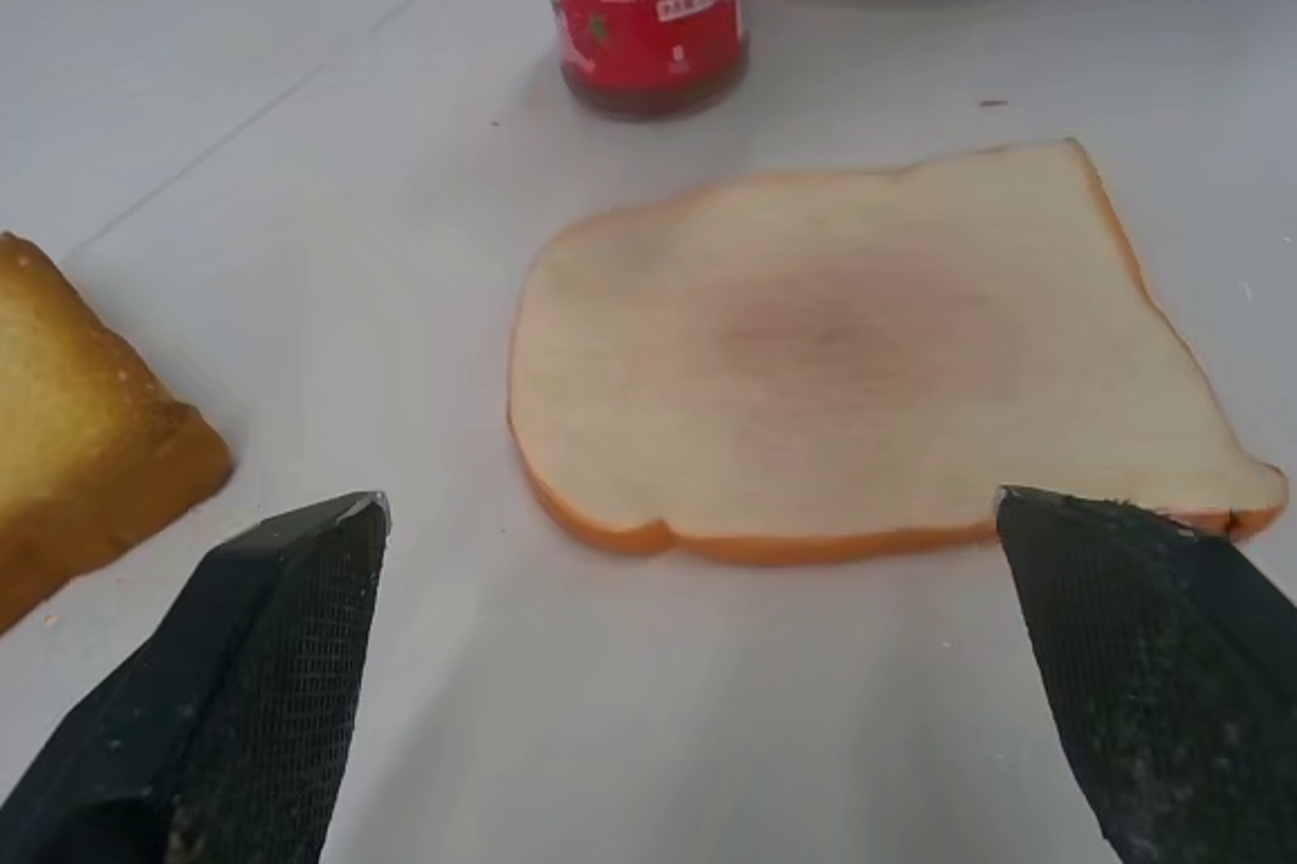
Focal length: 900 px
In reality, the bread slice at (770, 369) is 12.9 centimetres wide.
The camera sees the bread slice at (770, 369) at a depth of 17.6 centimetres.
